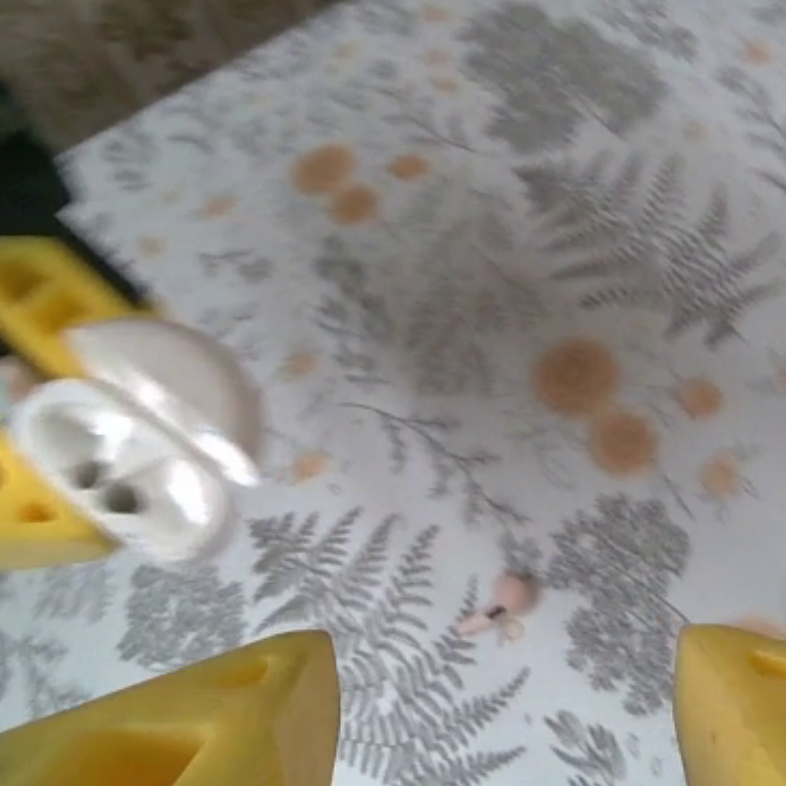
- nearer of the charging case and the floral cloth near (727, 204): charging case
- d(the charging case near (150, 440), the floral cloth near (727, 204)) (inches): 12.8
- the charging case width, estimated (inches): 1.6
